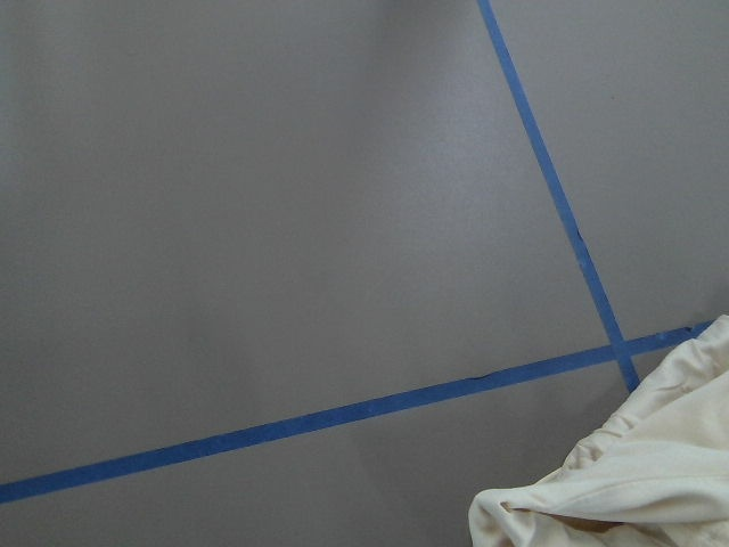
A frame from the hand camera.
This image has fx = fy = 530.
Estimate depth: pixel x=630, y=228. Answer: Depth: 37.3 cm.
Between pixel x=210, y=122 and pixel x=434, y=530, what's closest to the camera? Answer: Pixel x=434, y=530 is closer.
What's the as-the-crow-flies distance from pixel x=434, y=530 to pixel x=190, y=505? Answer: 13.7 cm
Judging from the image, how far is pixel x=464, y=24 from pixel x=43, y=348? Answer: Roughly 37.8 cm in a straight line.
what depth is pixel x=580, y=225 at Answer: Pixel x=580, y=225 sits about 37.1 cm away.
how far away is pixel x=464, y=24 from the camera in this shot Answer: About 42.0 cm.
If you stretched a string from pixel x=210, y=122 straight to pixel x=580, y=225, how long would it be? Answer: Best guess: 27.0 cm.
